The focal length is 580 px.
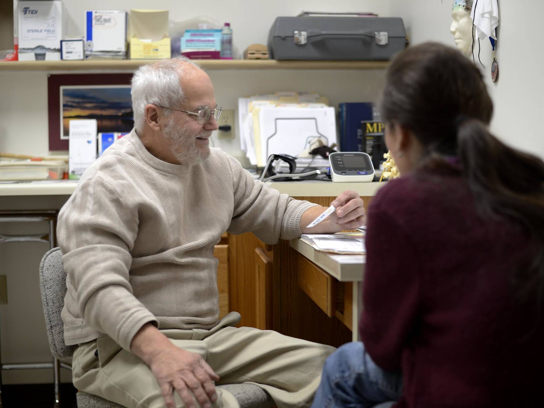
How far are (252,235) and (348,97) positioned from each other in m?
1.08

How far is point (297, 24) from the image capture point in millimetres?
2490

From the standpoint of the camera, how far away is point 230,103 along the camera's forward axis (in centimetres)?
275

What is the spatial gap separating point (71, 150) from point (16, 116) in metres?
0.32

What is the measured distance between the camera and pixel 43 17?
2498 millimetres

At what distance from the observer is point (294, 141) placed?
2474 mm

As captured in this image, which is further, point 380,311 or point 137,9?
point 137,9

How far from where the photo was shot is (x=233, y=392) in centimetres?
117

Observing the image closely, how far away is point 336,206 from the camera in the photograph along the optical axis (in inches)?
56.6

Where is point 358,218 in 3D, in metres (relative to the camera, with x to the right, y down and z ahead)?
(0.22, 0.04, 1.45)

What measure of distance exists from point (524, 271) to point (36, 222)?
242cm

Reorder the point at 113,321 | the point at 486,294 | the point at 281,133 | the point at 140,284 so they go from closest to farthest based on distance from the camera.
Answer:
1. the point at 486,294
2. the point at 113,321
3. the point at 140,284
4. the point at 281,133

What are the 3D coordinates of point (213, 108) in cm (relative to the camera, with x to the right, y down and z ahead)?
(-15, -24, 146)

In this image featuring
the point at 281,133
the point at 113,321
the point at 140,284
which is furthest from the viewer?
the point at 281,133

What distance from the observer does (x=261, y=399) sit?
3.91 feet

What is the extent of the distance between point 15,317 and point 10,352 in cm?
17

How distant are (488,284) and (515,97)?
1.27 metres

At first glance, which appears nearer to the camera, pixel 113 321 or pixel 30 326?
pixel 113 321

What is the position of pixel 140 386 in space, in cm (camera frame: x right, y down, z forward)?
(-25, 34, 108)

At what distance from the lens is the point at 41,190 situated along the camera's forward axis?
2.16 meters

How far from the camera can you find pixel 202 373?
1.04m

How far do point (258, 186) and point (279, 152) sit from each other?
905mm
